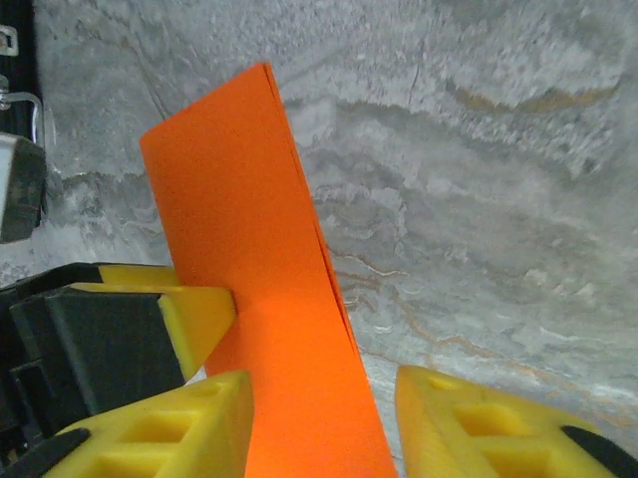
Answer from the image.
<question>What is the distance between the camera and the surface at (352, 374)?
(1) 0.156 m
(2) 0.098 m</question>
<answer>1</answer>
<question>Compute the depth of the surface at (566, 133) in camera coordinates.
(1) 0.092 m
(2) 0.042 m
(3) 0.019 m
(4) 0.009 m</question>
<answer>1</answer>
<question>distance camera the surface at (556, 421)
(1) 0.064 m
(2) 0.008 m
(3) 0.032 m
(4) 0.016 m</question>
<answer>1</answer>
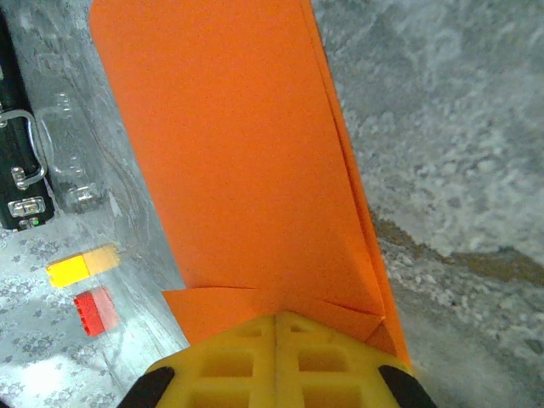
<question>What is the distance between the camera and the surface at (528, 316)?
(1) 0.064 m
(2) 0.023 m
(3) 0.032 m
(4) 0.045 m</question>
<answer>4</answer>
<question>Compute the depth of the surface at (150, 301) in camera coordinates.
(1) 0.143 m
(2) 0.095 m
(3) 0.216 m</question>
<answer>3</answer>
<question>distance camera the surface at (375, 249)
(1) 0.032 m
(2) 0.062 m</question>
<answer>2</answer>
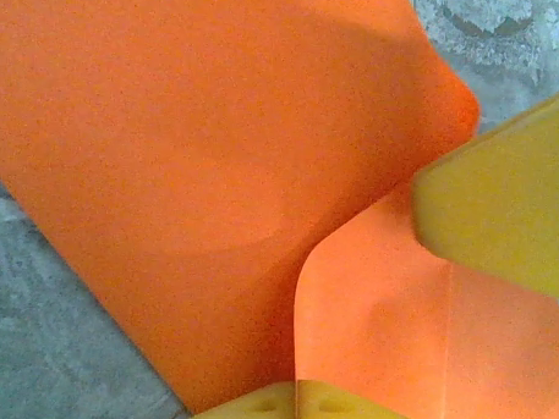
<question>What is the distance between the camera and the surface at (82, 84)?
(1) 0.079 m
(2) 0.041 m
(3) 0.150 m</question>
<answer>1</answer>
<question>Compute the depth of the surface at (9, 84) in camera coordinates.
(1) 0.074 m
(2) 0.114 m</question>
<answer>1</answer>
<question>distance camera the surface at (508, 26)
(1) 0.212 m
(2) 0.138 m
(3) 0.090 m</question>
<answer>2</answer>
